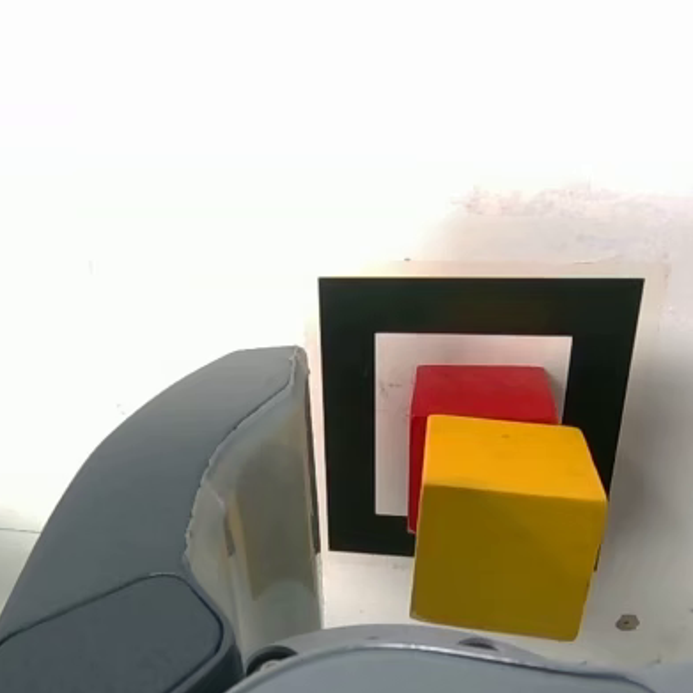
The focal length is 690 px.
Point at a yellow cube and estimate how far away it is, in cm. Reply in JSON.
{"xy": [513, 497], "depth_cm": 15.4}
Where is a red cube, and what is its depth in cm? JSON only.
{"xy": [513, 394], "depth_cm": 20.5}
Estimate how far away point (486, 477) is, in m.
0.159
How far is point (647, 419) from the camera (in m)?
0.220
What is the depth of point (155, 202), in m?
0.222
